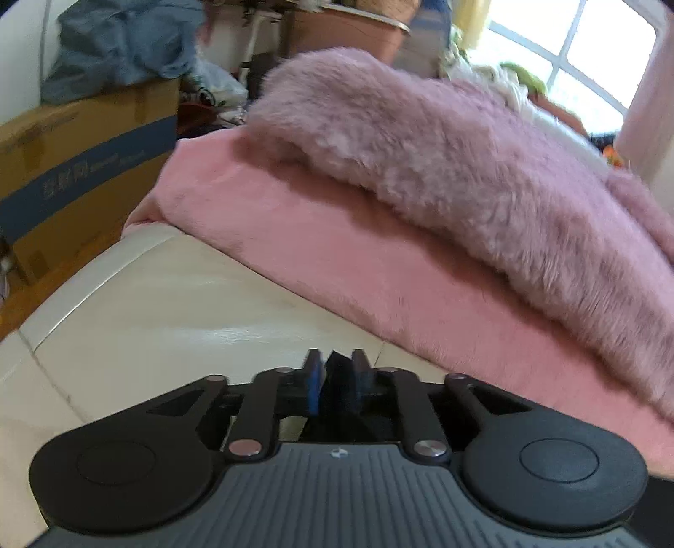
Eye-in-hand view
distance camera to the spot at (497,292):
26.0 centimetres.
3D dist the spot at (561,266) to the spot at (396,198):
15.5 centimetres.
depth order the spot at (184,158) vs the spot at (431,326) - farther:
The spot at (184,158).
camera depth of the spot at (396,198):
25.1 centimetres.
